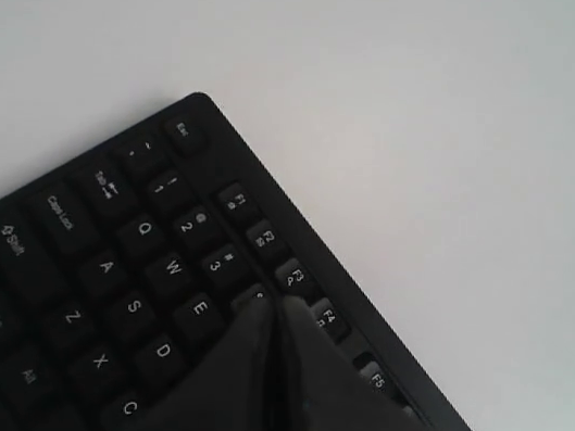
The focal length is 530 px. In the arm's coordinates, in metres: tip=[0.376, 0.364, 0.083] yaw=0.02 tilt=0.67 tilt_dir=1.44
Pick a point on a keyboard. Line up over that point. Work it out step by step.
Keyboard: pixel (77, 296)
Where the gripper would land: (234, 372)
Offset right in the picture ≈ -0.059 m
Offset up in the picture ≈ 0.025 m
Picture right, in the arm's axes = (cos(yaw), sin(yaw)) = (cos(0.02), sin(0.02)) = (1.000, 0.020)
Picture up, in the arm's axes = (-sin(yaw), cos(yaw)) = (-0.020, 1.000)
Move = offset right · picture right + offset up · picture up = -0.059 · (1.000, 0.020) + 0.025 · (-0.020, 1.000) = (-0.059, 0.024) m
Goal = tip + move = (0.376, 0.364) + (-0.059, 0.024) = (0.317, 0.388) m
Distance to move = √((-0.059)² + 0.024²) = 0.064 m
Lined up already (within 0.02 m)? 0.064 ≥ 0.02, so no
